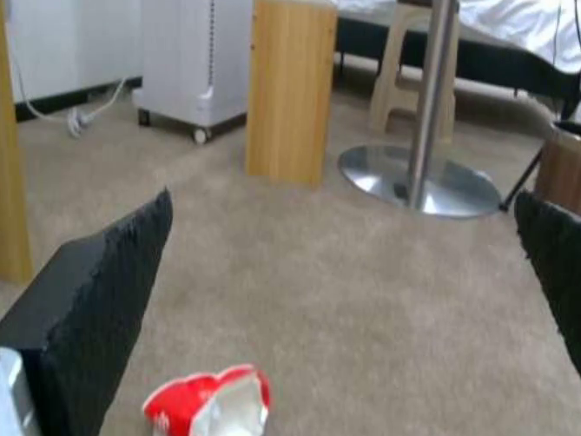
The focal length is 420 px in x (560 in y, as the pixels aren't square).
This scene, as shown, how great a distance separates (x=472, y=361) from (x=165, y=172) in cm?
92.0

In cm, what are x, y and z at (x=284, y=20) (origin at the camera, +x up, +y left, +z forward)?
(41.7, 1.6, 116.6)

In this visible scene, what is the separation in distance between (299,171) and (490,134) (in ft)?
4.466

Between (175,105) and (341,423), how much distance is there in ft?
3.703

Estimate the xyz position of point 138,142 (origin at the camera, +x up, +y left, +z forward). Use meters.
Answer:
(0.196, 0.513, 1.442)

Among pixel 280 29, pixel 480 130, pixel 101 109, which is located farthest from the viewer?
pixel 480 130

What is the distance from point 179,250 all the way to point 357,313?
0.391 m

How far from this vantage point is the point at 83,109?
1.653 m

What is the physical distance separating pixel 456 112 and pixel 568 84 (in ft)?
1.973

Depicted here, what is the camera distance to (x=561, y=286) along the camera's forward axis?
0.336 feet

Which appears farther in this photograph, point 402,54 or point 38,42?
point 402,54

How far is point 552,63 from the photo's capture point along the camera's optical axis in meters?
1.994

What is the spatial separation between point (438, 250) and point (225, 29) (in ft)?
2.970

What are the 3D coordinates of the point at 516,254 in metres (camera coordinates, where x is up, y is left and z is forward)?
(-0.068, -0.586, 1.059)

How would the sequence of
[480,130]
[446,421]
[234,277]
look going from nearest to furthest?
1. [446,421]
2. [234,277]
3. [480,130]

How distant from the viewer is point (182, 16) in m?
1.384

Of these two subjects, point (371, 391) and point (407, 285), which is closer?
point (371, 391)

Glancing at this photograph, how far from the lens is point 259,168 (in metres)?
1.297

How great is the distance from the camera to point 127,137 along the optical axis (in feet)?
4.799

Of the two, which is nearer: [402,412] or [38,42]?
[402,412]

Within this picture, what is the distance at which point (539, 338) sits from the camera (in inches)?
31.07

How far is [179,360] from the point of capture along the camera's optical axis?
2.164 feet

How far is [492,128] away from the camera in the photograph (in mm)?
2226
